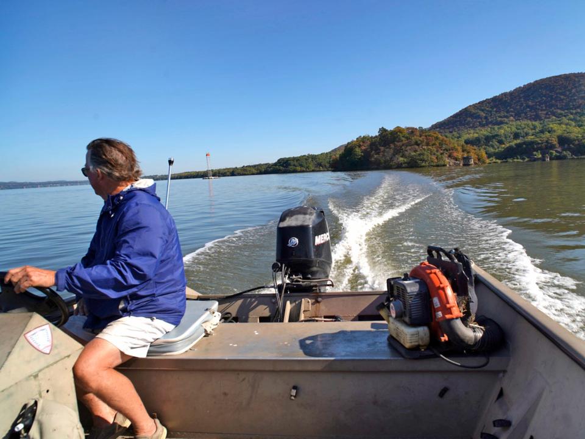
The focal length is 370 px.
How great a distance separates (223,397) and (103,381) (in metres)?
0.64

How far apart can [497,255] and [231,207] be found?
1276 cm

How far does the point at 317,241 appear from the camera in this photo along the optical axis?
409cm

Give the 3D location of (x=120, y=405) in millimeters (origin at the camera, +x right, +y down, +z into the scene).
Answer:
(-868, 939, 1854)

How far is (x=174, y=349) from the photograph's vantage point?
82.0 inches

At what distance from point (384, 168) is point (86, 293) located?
54.4m

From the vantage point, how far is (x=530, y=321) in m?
1.89

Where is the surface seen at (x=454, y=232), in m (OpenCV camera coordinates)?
(3.85, 0.31, 8.70)

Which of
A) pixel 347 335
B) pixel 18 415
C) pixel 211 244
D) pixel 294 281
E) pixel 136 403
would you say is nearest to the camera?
pixel 18 415

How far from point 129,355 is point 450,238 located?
7588 mm

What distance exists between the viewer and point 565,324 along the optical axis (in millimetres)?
4191

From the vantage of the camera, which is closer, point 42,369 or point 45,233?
point 42,369

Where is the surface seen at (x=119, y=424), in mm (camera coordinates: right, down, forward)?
(-985, 1161, 2082)

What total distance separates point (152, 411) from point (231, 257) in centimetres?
576

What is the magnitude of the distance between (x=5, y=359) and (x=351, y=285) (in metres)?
4.91

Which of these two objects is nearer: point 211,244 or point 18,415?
point 18,415

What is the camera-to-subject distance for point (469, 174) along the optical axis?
93.9 ft

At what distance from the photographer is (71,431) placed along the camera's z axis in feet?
5.34

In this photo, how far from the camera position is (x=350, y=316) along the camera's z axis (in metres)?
3.45

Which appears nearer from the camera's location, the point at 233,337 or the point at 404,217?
the point at 233,337

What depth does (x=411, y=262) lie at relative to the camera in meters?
6.63

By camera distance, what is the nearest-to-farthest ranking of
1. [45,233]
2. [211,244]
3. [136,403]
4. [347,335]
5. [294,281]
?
[136,403]
[347,335]
[294,281]
[211,244]
[45,233]

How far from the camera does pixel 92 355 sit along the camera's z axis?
5.90ft
